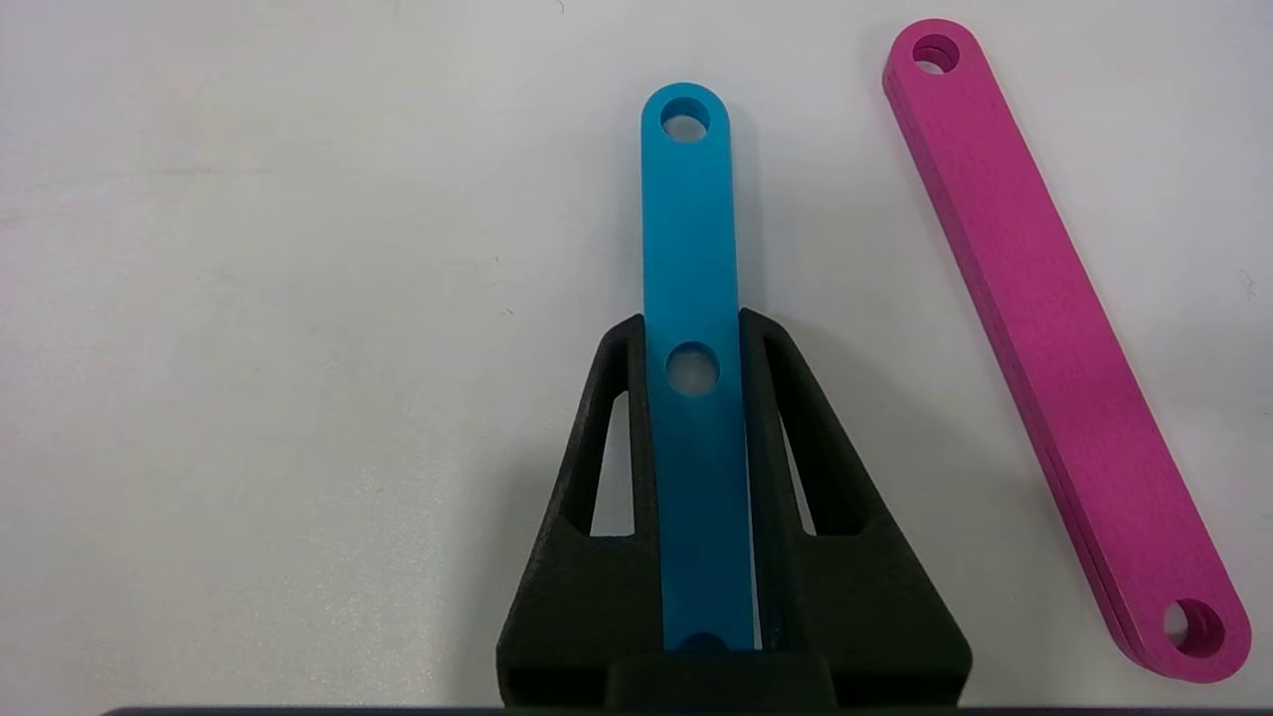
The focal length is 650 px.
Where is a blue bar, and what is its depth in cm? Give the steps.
Location: (686, 230)
Edges: (678, 82), (710, 635)
Apparent size = sqrt((710 - 678)^2 + (635 - 82)^2) = 554 px
True size: about 10.4 cm
Depth = focal length * true size / apparent size = 650 * 10.4 / 554 = 12.2 cm
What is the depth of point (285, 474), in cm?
12.7
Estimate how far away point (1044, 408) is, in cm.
11.2
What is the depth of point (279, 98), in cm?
14.4
